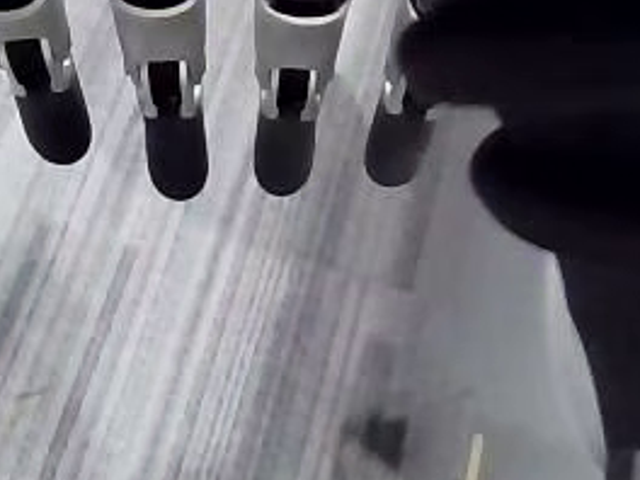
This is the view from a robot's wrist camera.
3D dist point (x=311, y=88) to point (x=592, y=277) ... 9 centimeters.
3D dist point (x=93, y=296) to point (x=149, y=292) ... 4 centimeters.
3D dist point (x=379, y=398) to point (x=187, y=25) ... 50 centimeters.
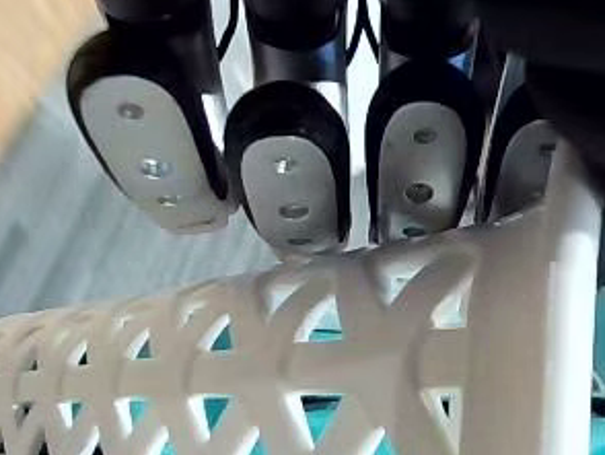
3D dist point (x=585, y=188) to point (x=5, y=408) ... 14 centimeters.
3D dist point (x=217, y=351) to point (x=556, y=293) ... 7 centimeters.
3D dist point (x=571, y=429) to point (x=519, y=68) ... 5 centimeters.
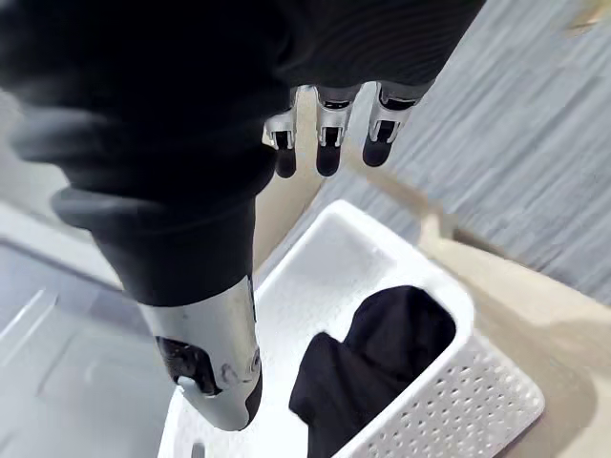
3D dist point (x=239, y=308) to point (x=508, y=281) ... 29 centimeters.
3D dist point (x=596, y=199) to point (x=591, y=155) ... 11 centimeters.
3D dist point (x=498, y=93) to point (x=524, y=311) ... 82 centimeters.
